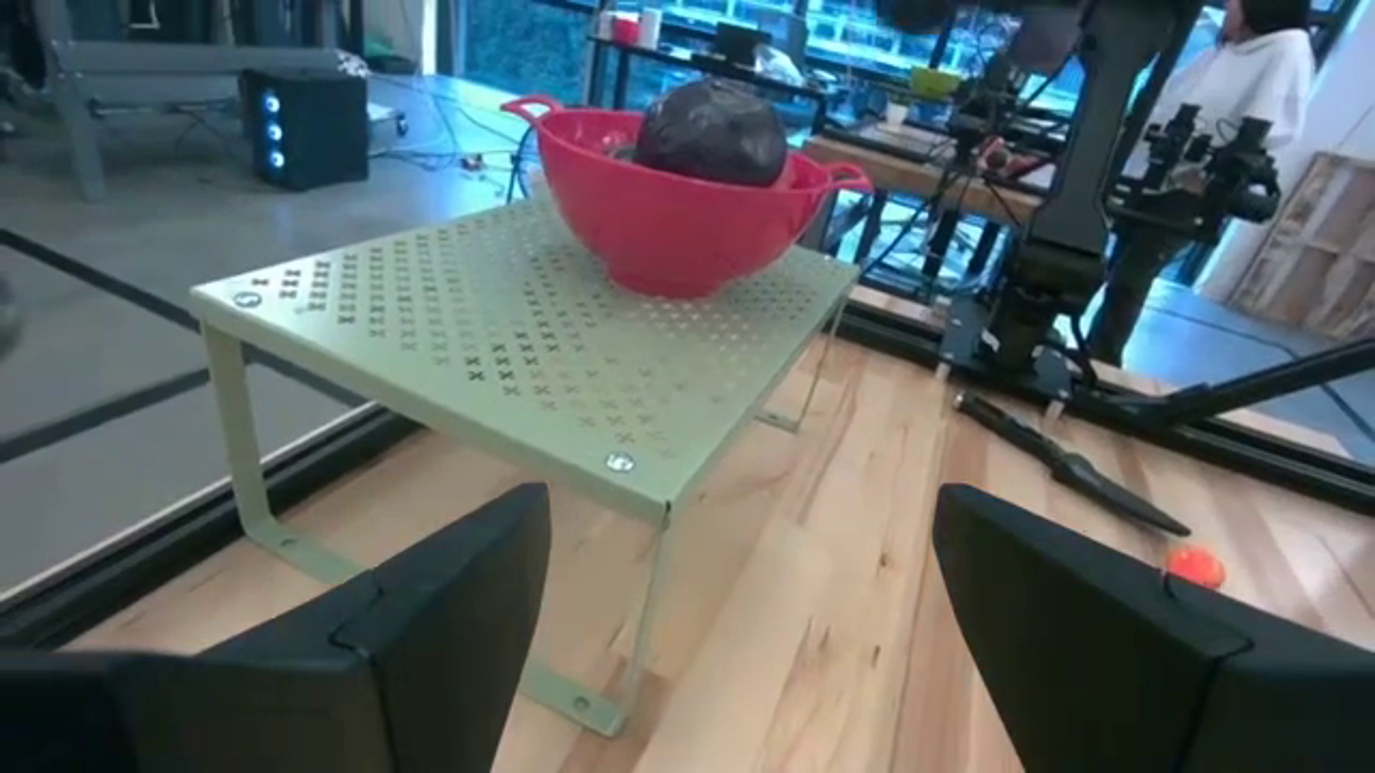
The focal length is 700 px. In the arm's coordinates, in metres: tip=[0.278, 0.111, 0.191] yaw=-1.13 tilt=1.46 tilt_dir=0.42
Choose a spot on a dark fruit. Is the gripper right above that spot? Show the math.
Dark fruit: pixel (710, 132)
Going straight down, the gripper lands: below the image
Error right in the image ≈ -0.009 m
Error up in the image ≈ 0.212 m
Image right, in the arm's axes = (cos(yaw), sin(yaw)) = (cos(-1.13), sin(-1.13)) = (0.427, -0.904)
Image up, in the arm's axes = (-sin(yaw), cos(yaw)) = (0.904, 0.427)
Move = error right × image right + error up × image up = -0.009 × (0.427, -0.904) + 0.212 × (0.904, 0.427) = (0.188, 0.099) m
New position = tip + move = (0.278, 0.111) + (0.188, 0.099) = (0.466, 0.210) m
Distance to move = √(0.188² + 0.099²) = 0.212 m
Lined up (within 0.02 m)? 0.212 ≥ 0.02, so no
